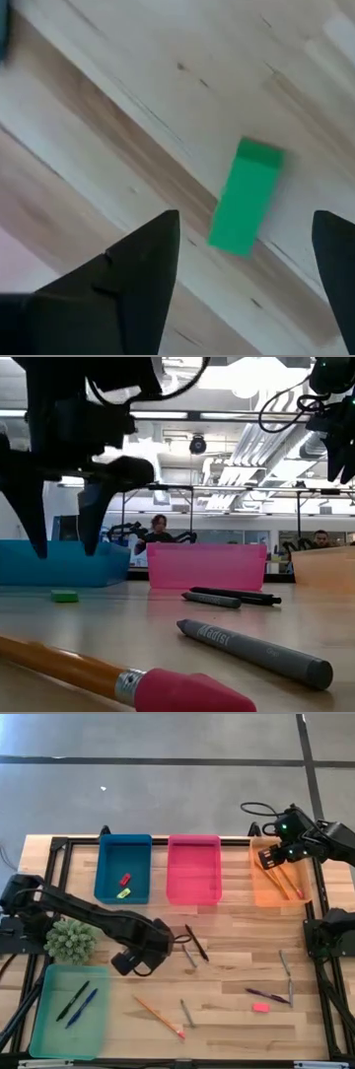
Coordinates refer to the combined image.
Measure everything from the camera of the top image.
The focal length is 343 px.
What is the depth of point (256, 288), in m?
0.164
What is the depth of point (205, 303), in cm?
16.9
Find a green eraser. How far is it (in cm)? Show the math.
Position in the image: (249, 191)
Edges: (226, 252), (265, 143)
Span in the image = sqrt((265 - 226)**2 + (252 - 143)**2) = 116 px
Physical span ~ 5.2 cm
Distance = focal length * physical span / span in the image = 343 * 5.2 / 116 = 15.4 cm
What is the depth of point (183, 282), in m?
0.167
